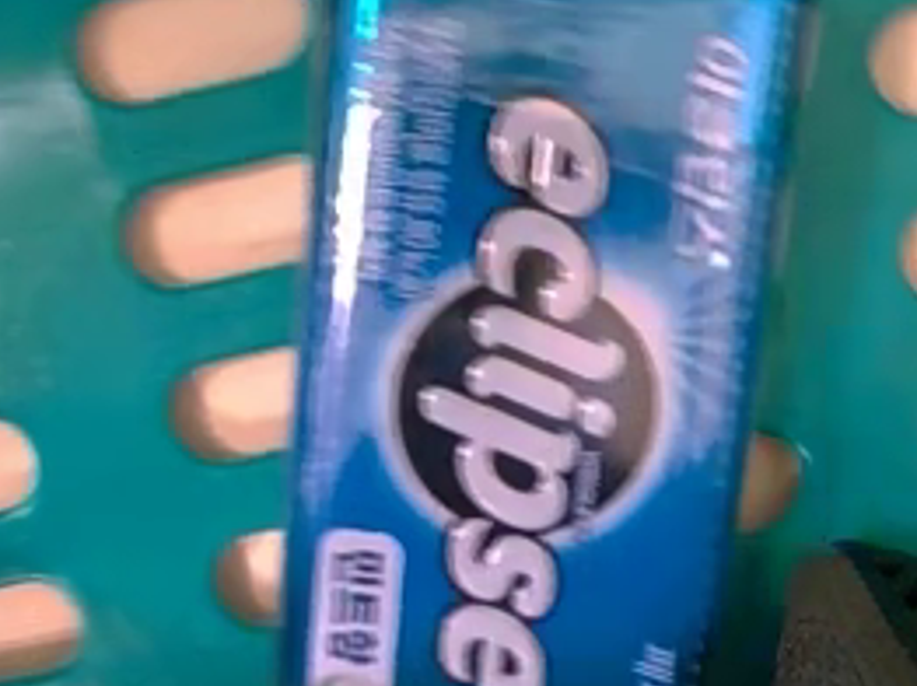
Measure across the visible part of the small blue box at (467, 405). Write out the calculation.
Physical size ≈ 3.7 cm
Edge pixels: (303, 391), (742, 430)
Apparent size = √((742 - 303)² + (430 - 391)²) = 441 px
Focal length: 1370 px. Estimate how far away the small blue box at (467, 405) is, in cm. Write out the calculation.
Depth = focal length × physical size / apparent size = 1370 × 3.7 / 441 = 11.5 cm
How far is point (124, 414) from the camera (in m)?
0.138
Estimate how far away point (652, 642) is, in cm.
11.9
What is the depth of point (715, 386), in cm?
11.3
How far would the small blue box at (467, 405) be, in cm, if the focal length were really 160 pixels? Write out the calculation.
Depth = focal length × physical size / apparent size = 160 × 3.7 / 441 = 1.3 cm
